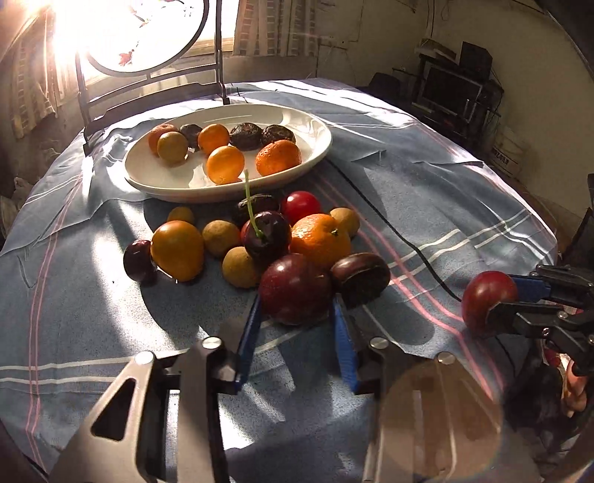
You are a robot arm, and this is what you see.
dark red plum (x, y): [295, 288]
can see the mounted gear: no
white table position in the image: white table not visible
